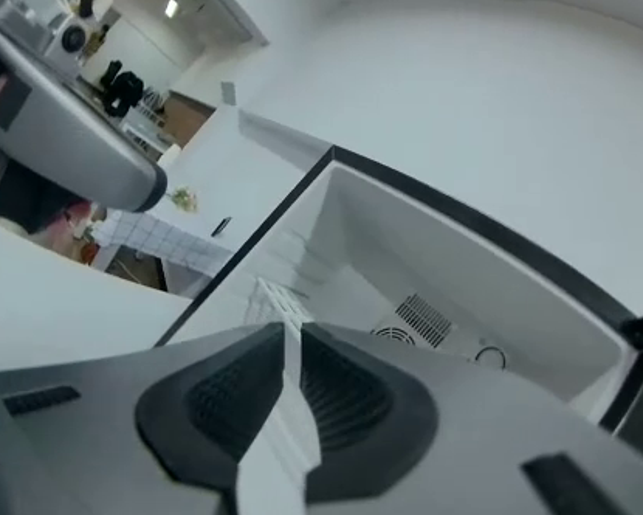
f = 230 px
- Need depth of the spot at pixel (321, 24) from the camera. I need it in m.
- Maybe 1.755 m.
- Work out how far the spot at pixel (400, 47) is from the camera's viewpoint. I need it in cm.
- The depth is 110.3 cm.
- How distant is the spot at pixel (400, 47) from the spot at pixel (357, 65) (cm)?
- Just about 31.0 cm.
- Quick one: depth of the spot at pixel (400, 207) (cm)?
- Roughly 26.2 cm from the viewpoint.
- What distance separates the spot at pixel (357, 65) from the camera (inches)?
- It's 48.5 in away.
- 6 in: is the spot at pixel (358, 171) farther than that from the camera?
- yes
